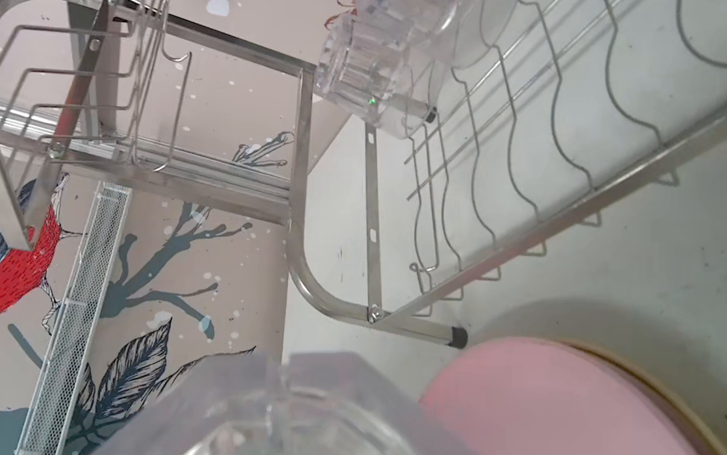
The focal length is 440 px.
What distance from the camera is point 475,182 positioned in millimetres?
395

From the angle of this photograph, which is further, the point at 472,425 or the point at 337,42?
the point at 337,42

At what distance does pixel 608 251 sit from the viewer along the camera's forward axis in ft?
0.92

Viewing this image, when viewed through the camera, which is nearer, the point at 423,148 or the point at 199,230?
the point at 423,148

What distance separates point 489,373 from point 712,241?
126 mm

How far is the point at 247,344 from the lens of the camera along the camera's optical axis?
2.657ft

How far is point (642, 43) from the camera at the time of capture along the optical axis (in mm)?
289

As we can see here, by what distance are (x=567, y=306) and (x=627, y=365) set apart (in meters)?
0.07

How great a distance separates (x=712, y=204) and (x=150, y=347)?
755 millimetres

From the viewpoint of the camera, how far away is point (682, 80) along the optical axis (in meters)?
0.27

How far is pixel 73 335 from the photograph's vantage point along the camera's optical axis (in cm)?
63.7

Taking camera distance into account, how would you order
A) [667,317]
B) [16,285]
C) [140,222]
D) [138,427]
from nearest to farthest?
[138,427], [667,317], [16,285], [140,222]

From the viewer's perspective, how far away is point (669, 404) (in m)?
0.21

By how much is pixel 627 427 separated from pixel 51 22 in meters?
0.78

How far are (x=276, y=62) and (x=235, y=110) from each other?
0.38 m

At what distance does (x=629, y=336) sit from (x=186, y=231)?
2.472ft

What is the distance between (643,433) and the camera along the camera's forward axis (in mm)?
209

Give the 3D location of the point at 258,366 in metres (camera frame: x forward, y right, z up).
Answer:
(0.075, -0.019, -0.023)

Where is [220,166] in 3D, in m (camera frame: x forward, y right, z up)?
(0.880, -0.301, 0.118)

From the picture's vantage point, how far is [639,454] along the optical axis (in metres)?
0.21

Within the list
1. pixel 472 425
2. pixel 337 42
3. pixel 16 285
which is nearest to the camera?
pixel 472 425

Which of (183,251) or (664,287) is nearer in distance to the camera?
(664,287)

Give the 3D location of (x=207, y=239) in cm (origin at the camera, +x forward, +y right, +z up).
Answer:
(84.5, -31.6, -2.2)
